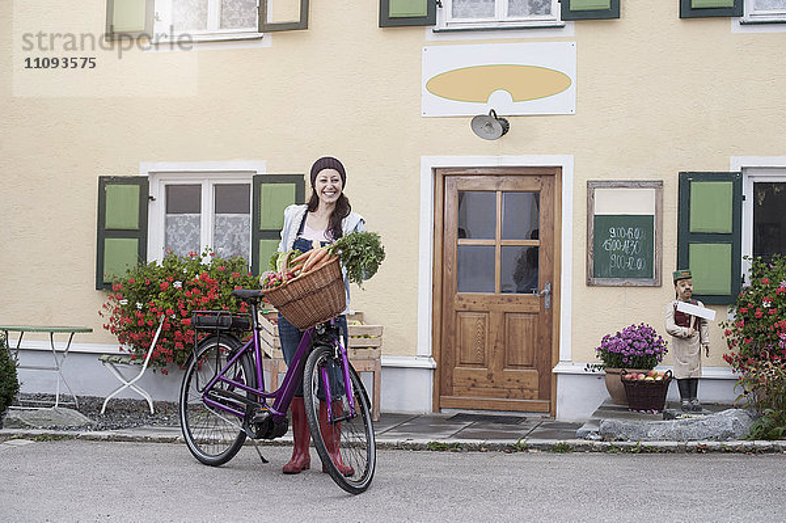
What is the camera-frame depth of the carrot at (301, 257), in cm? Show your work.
Edge pixels: (291, 261), (312, 252)
Real size across the view ≈ 11.6 cm
Size in pixels = √((312 - 291)² + (261 - 252)²) = 23 px
Focal length ≈ 1010 px
Depth = focal length × real size / size in pixels = 1010 × 11.6 / 23 = 509.4 cm
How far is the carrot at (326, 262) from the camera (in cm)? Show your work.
Edge pixels: (311, 268), (337, 256)
Real size across the view ≈ 14.2 cm
Size in pixels = √((337 - 311)² + (268 - 256)²) = 29 px
Depth = focal length × real size / size in pixels = 1010 × 14.2 / 29 = 494.6 cm
